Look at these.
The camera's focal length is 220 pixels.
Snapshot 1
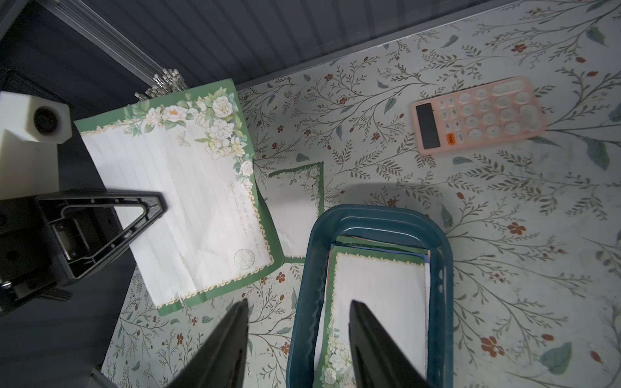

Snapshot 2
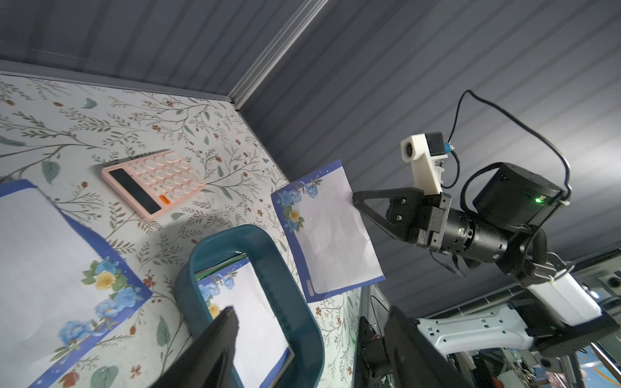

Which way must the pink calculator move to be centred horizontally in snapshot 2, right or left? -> Right
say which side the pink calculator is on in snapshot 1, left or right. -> Right
